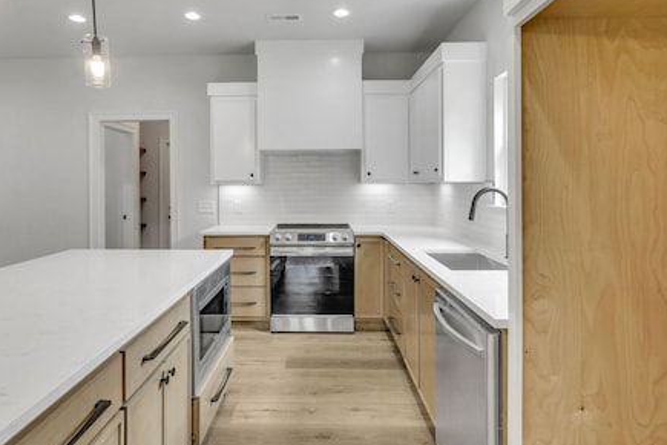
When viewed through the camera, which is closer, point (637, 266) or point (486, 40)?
point (637, 266)

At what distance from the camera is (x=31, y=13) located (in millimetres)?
2955

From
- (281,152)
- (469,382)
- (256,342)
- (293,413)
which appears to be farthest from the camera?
(281,152)

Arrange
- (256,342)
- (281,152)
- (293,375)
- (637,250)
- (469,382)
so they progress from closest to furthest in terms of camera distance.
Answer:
(637,250), (469,382), (293,375), (256,342), (281,152)

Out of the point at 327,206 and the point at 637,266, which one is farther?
the point at 327,206

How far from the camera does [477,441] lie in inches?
58.9

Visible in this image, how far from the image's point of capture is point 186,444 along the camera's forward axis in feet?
5.86

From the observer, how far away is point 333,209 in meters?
4.24

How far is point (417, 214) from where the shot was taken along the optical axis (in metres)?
4.23

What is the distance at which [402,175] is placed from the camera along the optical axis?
392cm

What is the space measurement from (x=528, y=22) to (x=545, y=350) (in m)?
0.96

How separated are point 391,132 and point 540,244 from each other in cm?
281

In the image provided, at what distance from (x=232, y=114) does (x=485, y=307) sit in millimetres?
3140

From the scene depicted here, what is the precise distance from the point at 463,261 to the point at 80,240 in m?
3.94

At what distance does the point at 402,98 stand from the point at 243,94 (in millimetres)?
1547

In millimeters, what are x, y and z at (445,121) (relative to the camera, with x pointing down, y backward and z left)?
(-735, -2892, -801)

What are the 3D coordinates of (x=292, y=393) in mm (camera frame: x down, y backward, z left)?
(1071, -2622, 270)

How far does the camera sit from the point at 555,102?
119 centimetres

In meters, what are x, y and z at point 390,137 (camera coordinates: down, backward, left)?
(-0.84, -3.87, -0.54)

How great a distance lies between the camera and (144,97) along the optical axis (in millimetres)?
4108

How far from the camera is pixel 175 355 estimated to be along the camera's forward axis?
1583mm

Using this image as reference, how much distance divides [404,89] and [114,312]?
3293 mm
